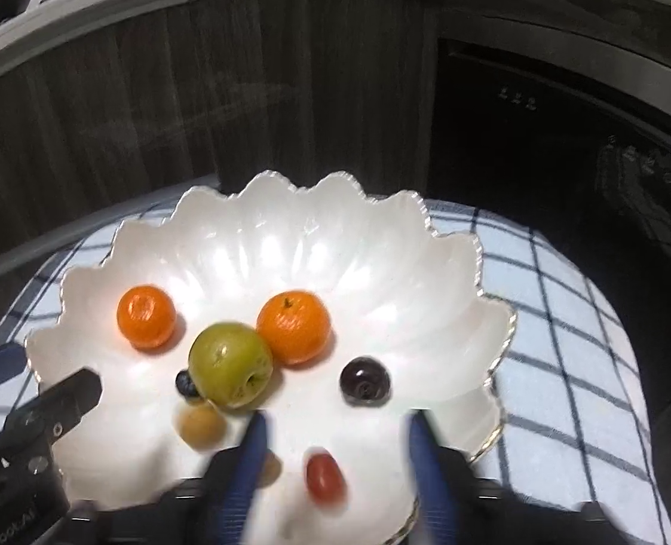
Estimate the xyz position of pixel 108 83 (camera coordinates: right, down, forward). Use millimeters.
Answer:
(-342, -303, 433)

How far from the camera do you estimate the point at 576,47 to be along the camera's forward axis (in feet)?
1.011

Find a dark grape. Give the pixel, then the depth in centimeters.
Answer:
(364,379), 19.3 centimeters

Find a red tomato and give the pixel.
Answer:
[323, 479]

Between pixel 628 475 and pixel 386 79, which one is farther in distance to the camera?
pixel 386 79

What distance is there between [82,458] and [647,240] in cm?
53.2

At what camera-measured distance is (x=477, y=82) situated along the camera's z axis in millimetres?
499

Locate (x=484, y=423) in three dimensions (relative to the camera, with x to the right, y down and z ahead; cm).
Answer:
(6.1, 6.0, 13.1)

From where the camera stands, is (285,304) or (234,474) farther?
(285,304)

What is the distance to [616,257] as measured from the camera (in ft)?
1.173

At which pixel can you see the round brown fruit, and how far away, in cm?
[200, 424], 16.9 cm

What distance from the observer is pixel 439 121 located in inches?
24.72

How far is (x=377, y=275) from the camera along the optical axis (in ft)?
0.877

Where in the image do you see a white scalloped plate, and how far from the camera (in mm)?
(272, 242), 299 mm

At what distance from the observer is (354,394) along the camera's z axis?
0.195m

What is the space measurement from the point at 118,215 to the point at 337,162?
41.2 centimetres

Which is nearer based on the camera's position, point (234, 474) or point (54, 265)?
point (234, 474)

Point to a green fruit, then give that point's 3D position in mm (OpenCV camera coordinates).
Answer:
[229,364], at (-55, 47, 180)

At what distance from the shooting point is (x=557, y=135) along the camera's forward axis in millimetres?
395

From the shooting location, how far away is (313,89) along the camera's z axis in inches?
22.72

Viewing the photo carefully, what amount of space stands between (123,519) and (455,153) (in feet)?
2.217

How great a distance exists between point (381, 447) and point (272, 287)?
15.6 centimetres
